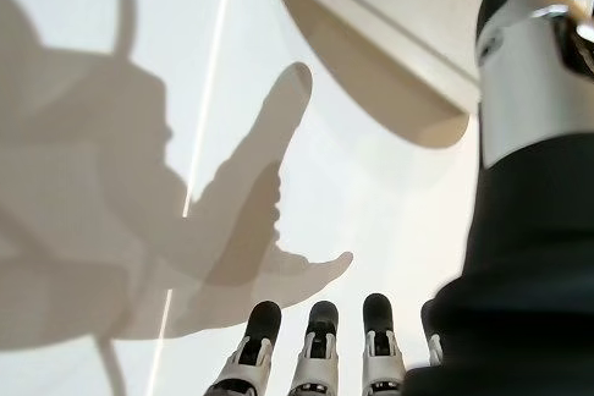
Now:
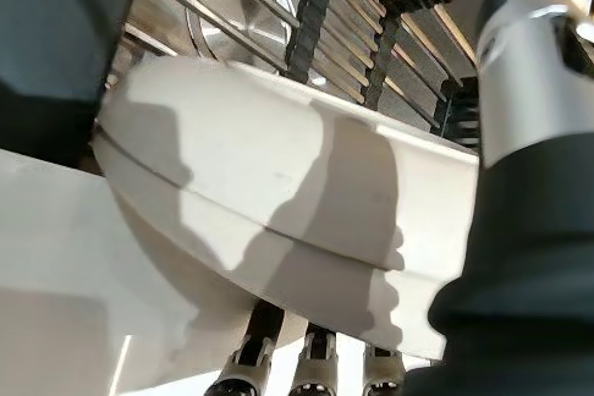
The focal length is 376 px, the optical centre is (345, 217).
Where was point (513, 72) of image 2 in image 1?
on the gripper
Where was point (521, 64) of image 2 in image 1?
on the gripper
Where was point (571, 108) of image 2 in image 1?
on the gripper
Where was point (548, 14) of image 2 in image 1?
on the gripper
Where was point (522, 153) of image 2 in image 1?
on the gripper
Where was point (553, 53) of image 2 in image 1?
on the gripper
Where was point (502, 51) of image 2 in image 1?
on the gripper
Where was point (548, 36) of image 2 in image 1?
on the gripper
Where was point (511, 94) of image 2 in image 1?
on the gripper
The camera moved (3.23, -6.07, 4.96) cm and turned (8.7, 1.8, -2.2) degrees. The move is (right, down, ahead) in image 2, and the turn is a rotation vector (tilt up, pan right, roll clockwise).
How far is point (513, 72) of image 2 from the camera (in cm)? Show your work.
Match in image 1: it moves with the camera, so can't triangulate
Estimated depth ~ 7.2 cm
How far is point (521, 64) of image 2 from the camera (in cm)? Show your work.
Match in image 1: it moves with the camera, so can't triangulate
Estimated depth ~ 7.2 cm
